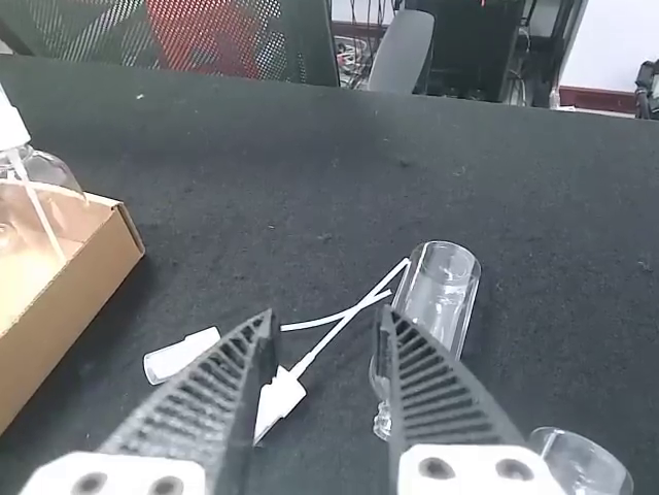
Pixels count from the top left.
[INFO] the spot at (208, 275) distance to camera: 330 millimetres
[INFO] the uncapped bottle at pixel (434, 299) depth from viewpoint: 266 millimetres
[INFO] the spot at (229, 364) depth (from camera): 106 millimetres
[INFO] 3D dist the spot at (144, 178) to the uncapped bottle at pixel (434, 299): 272 millimetres
[INFO] the spot at (639, 235) camera distance: 320 millimetres
[INFO] which nearer the spot at (409, 436) vs the spot at (144, 178): the spot at (409, 436)
[INFO] the spot at (307, 401) observed depth: 265 millimetres
